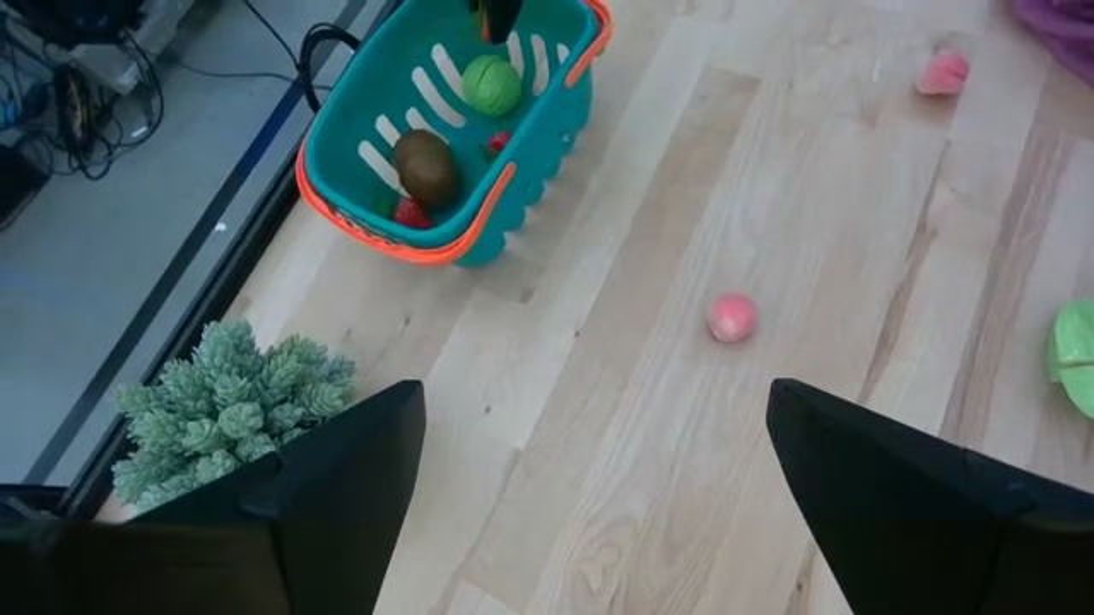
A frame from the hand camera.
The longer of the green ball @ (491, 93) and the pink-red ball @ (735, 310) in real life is the green ball.
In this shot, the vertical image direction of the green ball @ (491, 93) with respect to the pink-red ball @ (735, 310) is up.
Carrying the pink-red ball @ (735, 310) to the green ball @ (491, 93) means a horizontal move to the left in the frame.
